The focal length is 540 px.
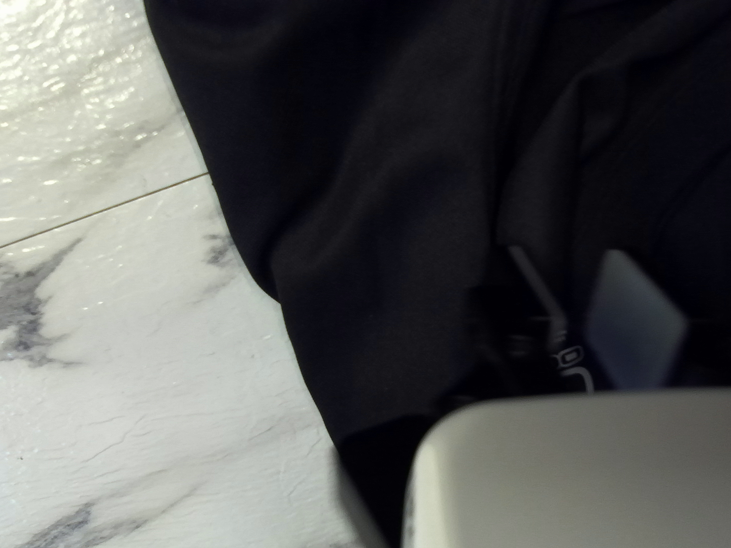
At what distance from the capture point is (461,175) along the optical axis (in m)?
0.176

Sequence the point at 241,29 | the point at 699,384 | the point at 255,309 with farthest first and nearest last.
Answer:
the point at 255,309 > the point at 241,29 > the point at 699,384

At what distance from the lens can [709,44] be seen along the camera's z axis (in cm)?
18.3

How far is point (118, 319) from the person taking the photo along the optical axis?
0.204 metres

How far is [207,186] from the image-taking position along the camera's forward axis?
0.615ft

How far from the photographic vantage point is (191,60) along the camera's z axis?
161 mm

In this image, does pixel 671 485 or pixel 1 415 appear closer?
pixel 671 485

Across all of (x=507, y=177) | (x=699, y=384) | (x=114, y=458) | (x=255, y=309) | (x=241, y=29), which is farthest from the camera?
(x=114, y=458)

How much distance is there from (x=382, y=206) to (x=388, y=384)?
7.1cm

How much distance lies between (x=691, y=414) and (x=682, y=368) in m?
0.047

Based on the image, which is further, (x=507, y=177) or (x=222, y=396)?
(x=222, y=396)

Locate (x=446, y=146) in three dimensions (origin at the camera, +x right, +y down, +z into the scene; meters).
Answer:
(0.026, -0.041, 0.173)

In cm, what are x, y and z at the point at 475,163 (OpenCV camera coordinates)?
(3.5, -3.6, 17.4)

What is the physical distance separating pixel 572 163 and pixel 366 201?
0.230ft

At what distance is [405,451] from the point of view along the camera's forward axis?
99mm

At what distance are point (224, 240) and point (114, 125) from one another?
0.053m

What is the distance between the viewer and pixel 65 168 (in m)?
0.180

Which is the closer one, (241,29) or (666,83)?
(241,29)

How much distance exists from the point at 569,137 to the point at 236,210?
113 millimetres

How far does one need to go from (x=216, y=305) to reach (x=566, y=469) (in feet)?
0.525

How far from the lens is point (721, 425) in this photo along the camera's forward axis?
0.077 m

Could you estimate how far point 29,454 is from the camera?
22.4cm

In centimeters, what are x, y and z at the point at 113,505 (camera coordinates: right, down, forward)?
(-11.5, 10.6, 24.0)
